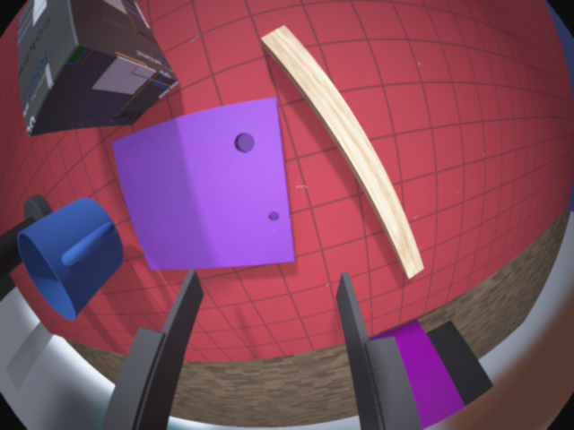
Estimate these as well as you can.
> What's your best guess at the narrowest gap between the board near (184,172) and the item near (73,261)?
16 millimeters
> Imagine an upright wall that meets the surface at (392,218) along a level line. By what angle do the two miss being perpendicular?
0°
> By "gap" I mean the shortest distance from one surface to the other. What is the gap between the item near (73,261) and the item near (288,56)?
160 millimeters
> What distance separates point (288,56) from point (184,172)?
96 millimeters
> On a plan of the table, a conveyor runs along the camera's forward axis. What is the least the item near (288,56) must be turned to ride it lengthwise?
31°
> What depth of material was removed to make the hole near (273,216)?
5 millimeters
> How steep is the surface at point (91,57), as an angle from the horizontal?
90°
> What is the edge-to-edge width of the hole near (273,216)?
7 millimeters
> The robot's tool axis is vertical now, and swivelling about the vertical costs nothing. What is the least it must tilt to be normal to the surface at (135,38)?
90°
